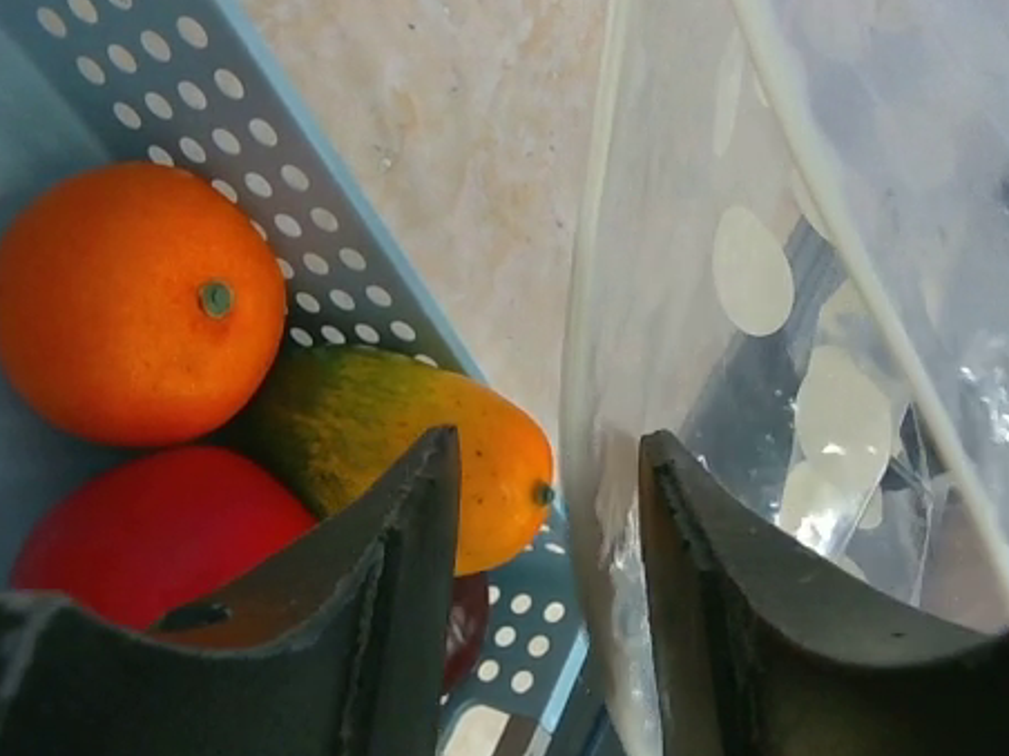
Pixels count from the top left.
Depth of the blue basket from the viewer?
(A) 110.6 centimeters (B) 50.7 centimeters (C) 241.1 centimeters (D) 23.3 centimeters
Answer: (D) 23.3 centimeters
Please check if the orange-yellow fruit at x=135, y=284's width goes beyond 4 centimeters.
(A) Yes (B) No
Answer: (A) Yes
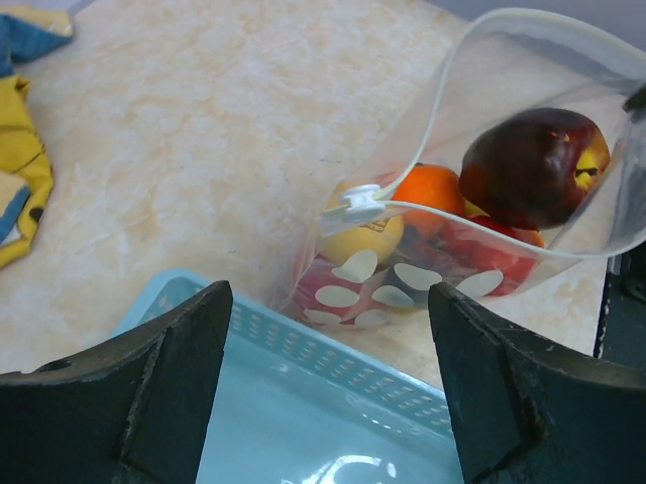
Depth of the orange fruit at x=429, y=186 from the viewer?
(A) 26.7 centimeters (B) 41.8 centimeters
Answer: (A) 26.7 centimeters
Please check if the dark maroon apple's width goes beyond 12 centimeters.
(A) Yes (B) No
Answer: (B) No
